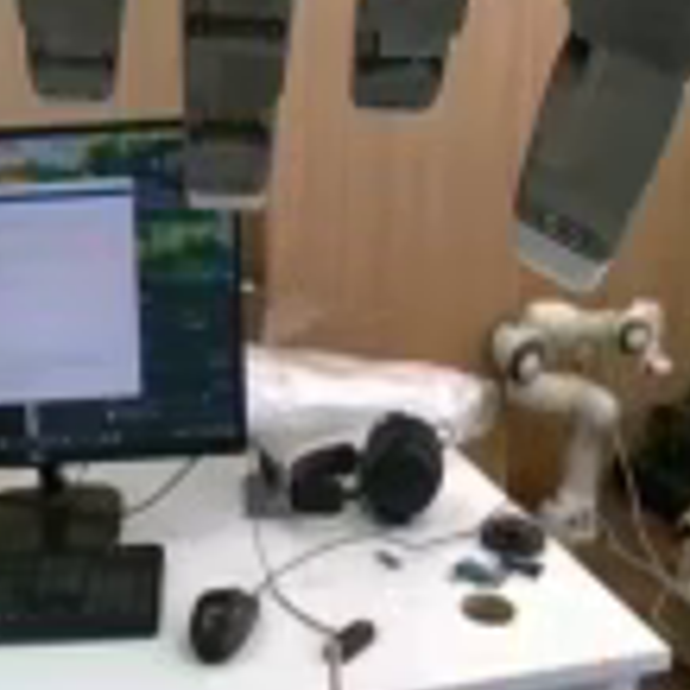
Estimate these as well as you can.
- is point (186,490) further away than 3.1 m from cam
(Y/N)
- N
- Estimate depth: point (515,484).
- 3.18 m
- dist point (53,186) to point (617,636)?
- 0.77 m
- how far away is point (326,237) from the camera in this shot
- 2.76 m
- What's the distance from my viewpoint to point (446,326)?
- 2.97 m
- What's the depth of point (617,636) in this frame?
- 0.96 m
